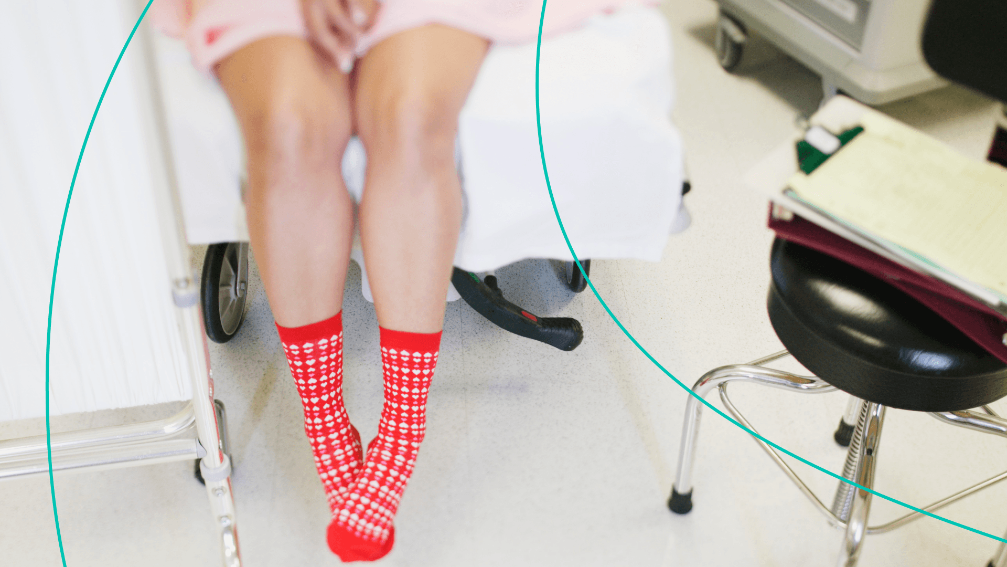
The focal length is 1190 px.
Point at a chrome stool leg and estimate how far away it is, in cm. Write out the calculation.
Position in the image: (720, 380)
Edges: (667, 505), (786, 352)
Apparent span = sqrt((786 - 667)^2 + (505 - 352)^2) = 194 px
Physical span: about 25.0 cm
Depth = focal length * physical span / apparent span = 1190 * 25.0 / 194 = 153.4 cm
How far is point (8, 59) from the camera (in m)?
1.291
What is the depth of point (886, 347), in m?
1.320
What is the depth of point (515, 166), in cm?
133.0
